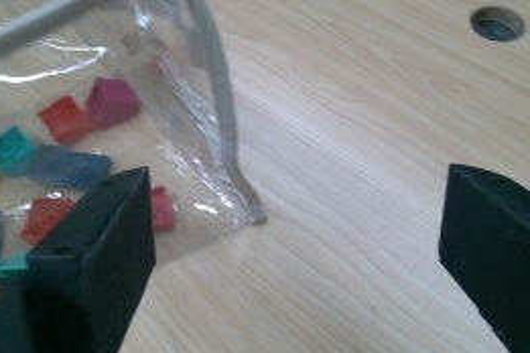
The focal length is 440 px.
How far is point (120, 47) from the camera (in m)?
0.44
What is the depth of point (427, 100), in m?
0.37
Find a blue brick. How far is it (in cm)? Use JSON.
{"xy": [65, 167], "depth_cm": 36.0}
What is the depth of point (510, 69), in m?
0.38
